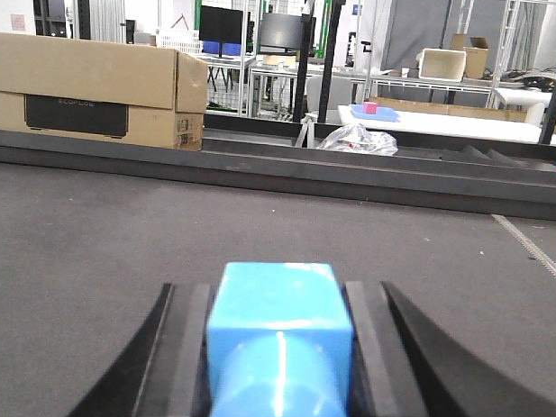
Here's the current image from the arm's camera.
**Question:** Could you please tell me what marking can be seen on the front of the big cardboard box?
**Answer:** A black rectangle

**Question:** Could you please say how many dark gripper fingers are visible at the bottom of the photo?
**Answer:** Two fingers

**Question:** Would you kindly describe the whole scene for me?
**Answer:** A light blue object is in front of the camera between dark, blurred gripper fingers, above a wide dark grey surface. Beyond the surface's raised black edge are cardboard boxes, a clear plastic bag, and shelves and tables with various items. Bright windows line the back of the room.

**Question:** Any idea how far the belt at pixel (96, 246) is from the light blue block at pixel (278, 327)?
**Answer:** 68.4 centimeters

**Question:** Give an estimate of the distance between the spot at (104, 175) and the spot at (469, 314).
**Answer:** 79.3 centimeters

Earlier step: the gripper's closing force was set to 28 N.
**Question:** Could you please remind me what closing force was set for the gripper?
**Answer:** The gripper's closing force was set to 28 N.

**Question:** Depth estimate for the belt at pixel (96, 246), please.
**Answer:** 70.9 centimeters

